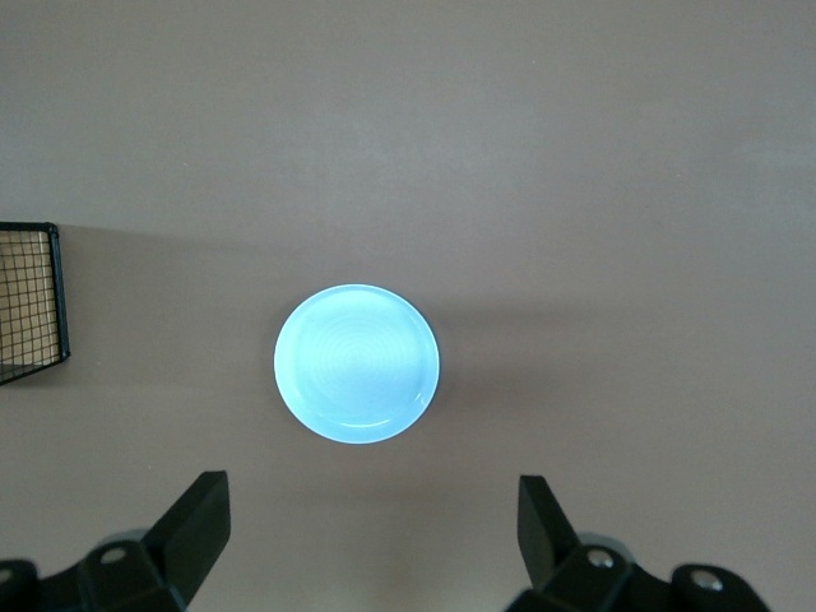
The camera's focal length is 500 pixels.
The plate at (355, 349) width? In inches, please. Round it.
About 7 inches.

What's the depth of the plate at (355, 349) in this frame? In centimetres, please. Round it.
It's about 57 centimetres away.

